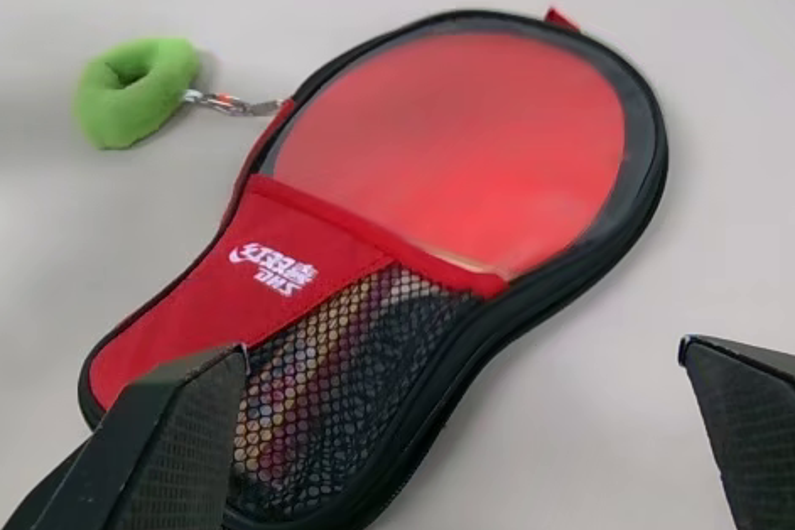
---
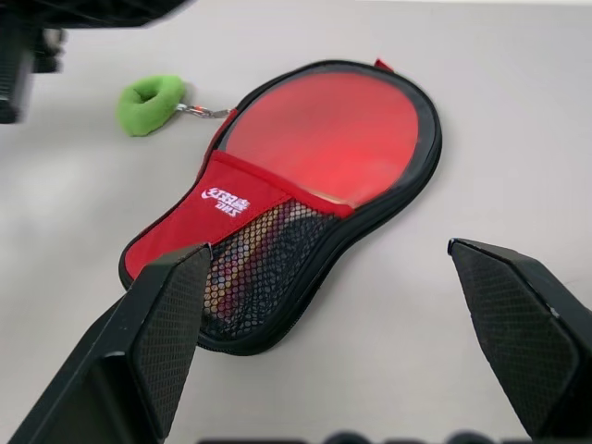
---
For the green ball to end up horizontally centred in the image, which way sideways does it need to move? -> right
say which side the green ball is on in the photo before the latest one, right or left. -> left
